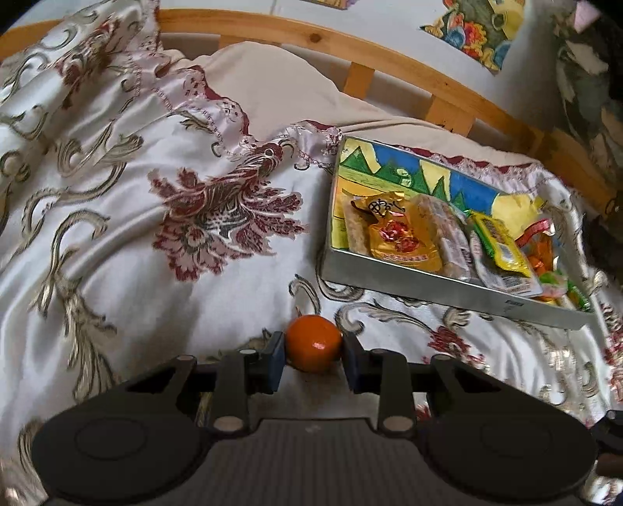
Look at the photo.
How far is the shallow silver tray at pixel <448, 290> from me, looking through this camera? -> 22.3 centimeters
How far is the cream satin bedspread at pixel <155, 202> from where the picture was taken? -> 17.2 centimeters
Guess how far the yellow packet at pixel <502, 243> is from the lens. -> 26.3 centimeters
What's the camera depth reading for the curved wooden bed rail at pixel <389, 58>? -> 43.8 centimeters
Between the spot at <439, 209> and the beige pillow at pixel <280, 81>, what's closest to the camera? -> the spot at <439, 209>
